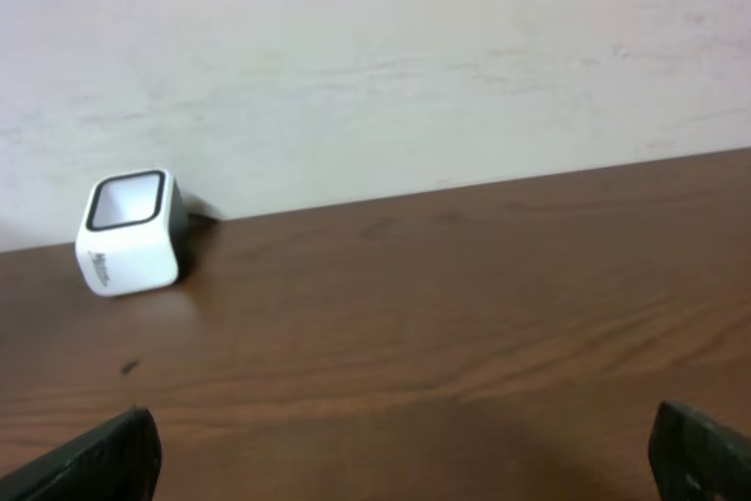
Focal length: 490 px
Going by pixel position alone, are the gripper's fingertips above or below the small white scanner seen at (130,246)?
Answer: Below.
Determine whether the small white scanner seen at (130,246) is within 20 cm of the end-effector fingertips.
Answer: No.
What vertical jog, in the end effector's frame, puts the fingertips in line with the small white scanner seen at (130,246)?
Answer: Down by 10.0 cm.
